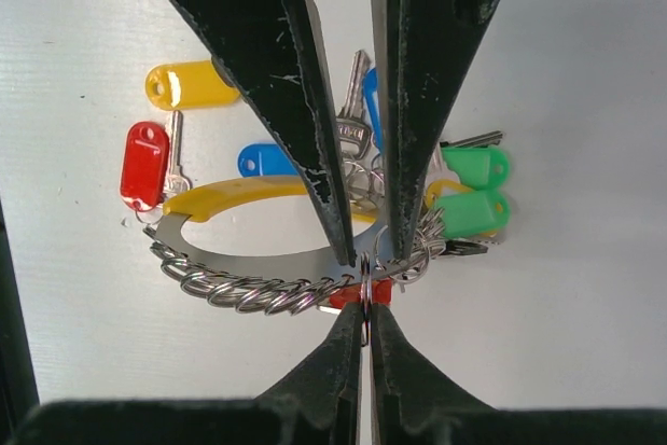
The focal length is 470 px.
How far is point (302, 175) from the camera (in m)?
0.11
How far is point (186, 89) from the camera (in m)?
0.23
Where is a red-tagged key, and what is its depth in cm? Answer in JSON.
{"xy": [147, 137], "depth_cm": 24.3}
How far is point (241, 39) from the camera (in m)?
0.08
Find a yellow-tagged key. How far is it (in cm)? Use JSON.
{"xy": [184, 85], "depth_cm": 23.2}
